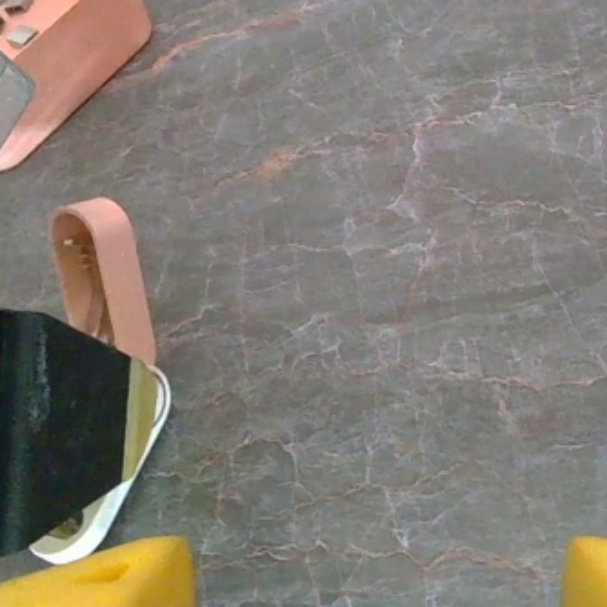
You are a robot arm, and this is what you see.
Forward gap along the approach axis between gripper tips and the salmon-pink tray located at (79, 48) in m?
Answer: 0.294 meters
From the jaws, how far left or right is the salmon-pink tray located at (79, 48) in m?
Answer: 0.145 meters left
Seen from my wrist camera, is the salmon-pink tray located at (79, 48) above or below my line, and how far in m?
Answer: 0.035 meters up
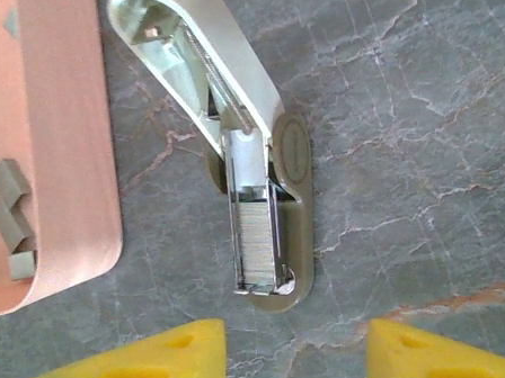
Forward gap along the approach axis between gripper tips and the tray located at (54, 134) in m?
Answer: 0.079 meters
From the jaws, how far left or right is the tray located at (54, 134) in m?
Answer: 0.087 meters left
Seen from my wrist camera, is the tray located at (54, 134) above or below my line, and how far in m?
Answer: 0.017 meters up
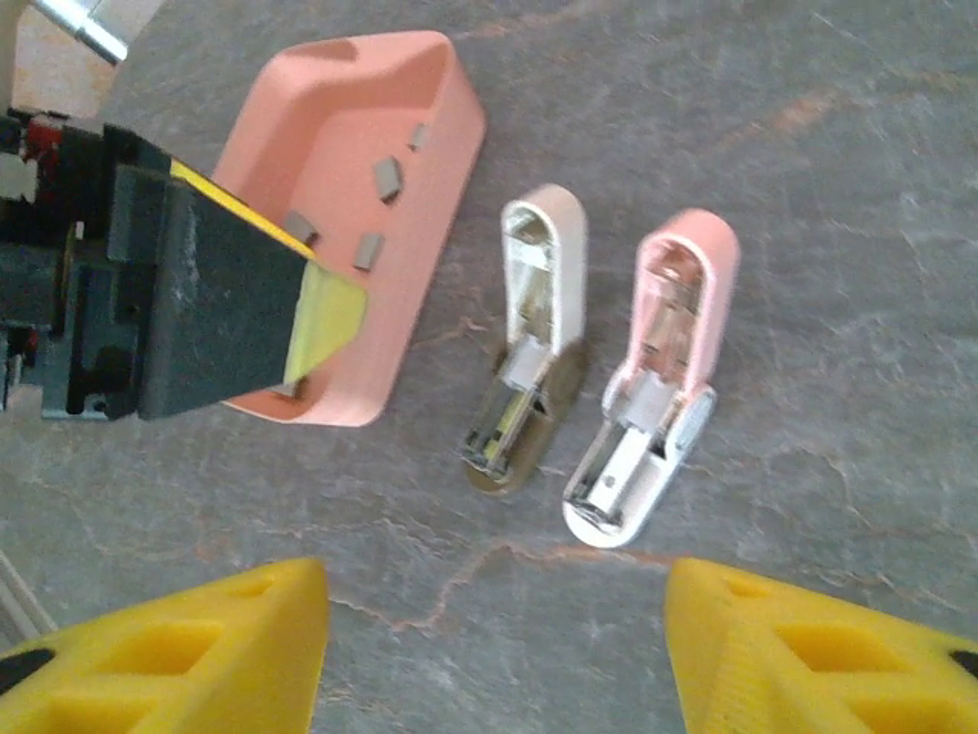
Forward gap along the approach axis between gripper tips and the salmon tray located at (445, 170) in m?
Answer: 0.206 meters
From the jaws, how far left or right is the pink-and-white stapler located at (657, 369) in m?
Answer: 0.052 meters right
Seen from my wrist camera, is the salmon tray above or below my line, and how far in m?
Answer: 0.033 meters up
